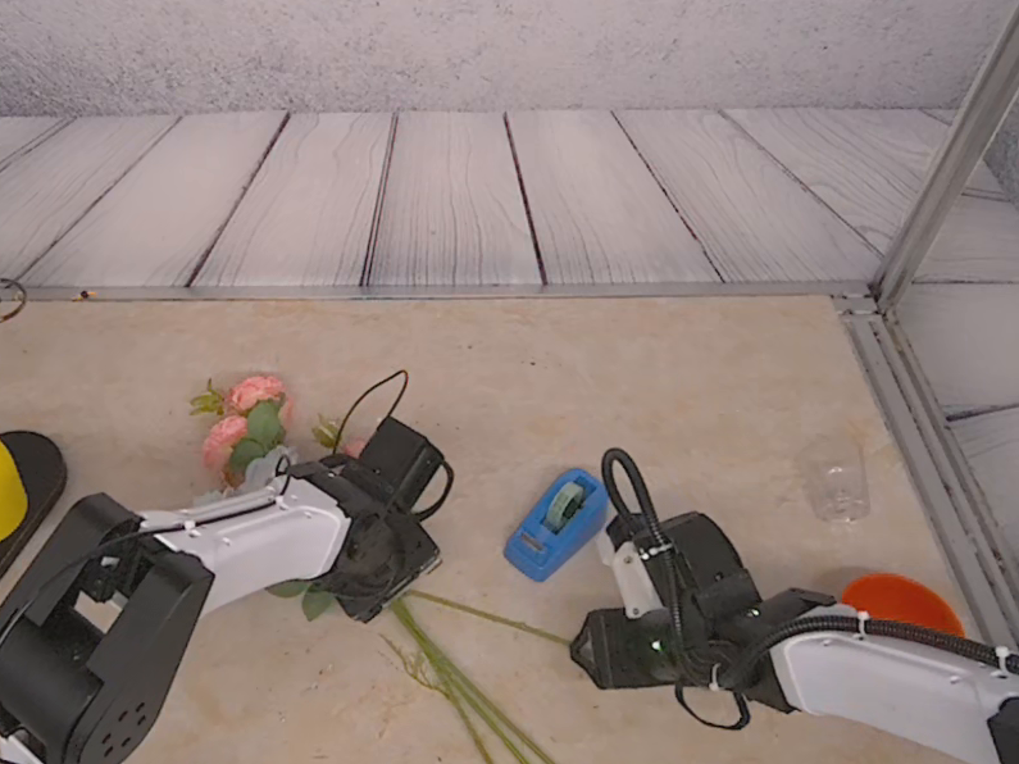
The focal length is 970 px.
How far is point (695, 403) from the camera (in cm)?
112.5
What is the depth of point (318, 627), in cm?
94.3
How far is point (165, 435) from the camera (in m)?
1.10
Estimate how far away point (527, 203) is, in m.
1.18
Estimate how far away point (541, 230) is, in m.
1.21
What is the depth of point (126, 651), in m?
0.51
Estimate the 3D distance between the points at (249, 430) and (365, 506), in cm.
35.1
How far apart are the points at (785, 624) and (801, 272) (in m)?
0.74
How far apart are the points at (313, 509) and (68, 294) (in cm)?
72.5
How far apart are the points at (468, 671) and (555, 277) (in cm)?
56.0
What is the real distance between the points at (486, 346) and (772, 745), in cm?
52.9
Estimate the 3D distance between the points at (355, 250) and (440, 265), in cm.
11.2
